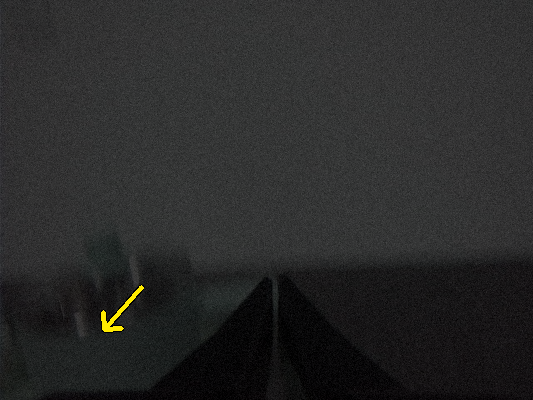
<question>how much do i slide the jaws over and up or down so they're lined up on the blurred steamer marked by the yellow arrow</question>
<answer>left 13.2 centimetres, then down 12.9 centimetres</answer>
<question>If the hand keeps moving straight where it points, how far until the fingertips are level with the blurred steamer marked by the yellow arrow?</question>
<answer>approximately 13.4 centimetres</answer>
